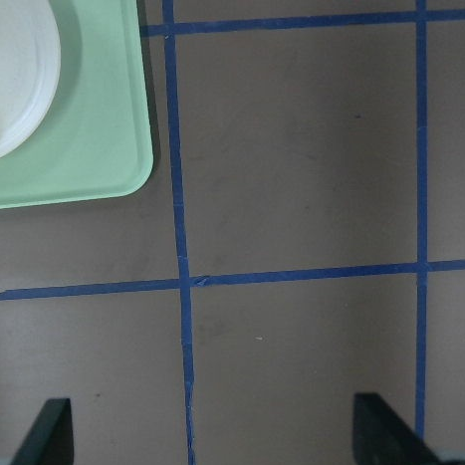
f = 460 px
Based on the hand-eye camera, up or down to aim at the plate seen at <15, 32>?
Up.

Lateral shift needed to align the end effector with the plate seen at <15, 32>? Spell it out.
Sixteen centimetres to the left.

In the approach direction, what's the distance between the fingertips and the plate seen at <15, 32>? Spell it out.
Twenty-seven centimetres.

